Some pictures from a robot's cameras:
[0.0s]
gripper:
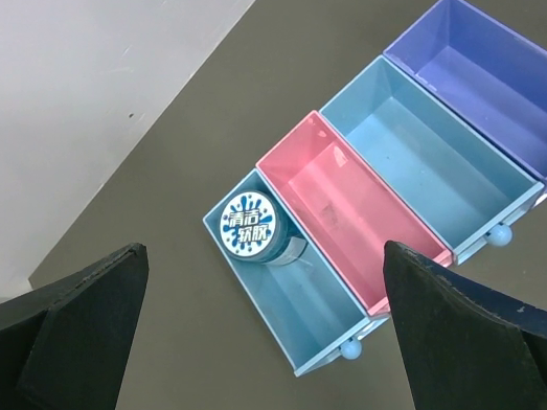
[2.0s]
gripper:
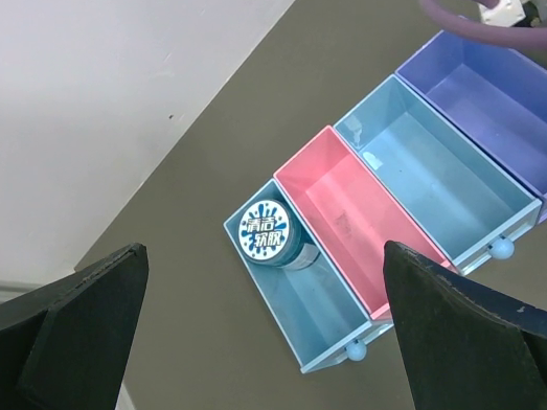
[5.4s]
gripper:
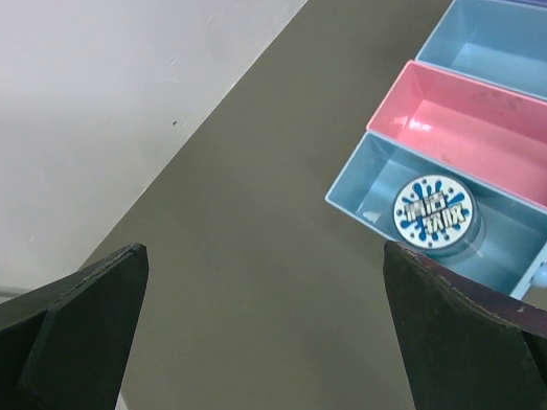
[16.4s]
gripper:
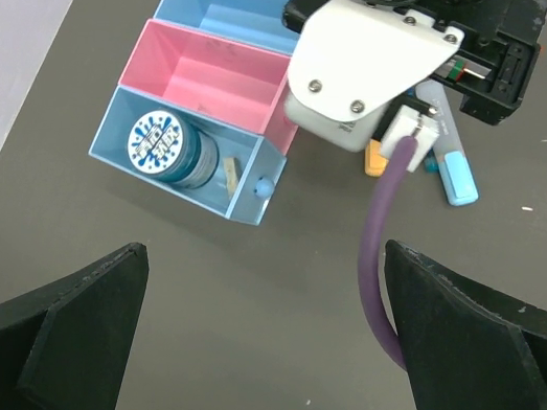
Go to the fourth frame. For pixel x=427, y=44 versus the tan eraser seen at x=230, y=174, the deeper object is the tan eraser seen at x=230, y=174.
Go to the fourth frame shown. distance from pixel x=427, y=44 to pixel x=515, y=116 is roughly 237 mm
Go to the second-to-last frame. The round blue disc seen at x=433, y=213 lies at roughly 320 mm from the camera.
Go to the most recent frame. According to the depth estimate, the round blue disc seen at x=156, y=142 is 366 mm from the camera.
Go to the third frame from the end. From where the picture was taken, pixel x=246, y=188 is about 511 mm away.
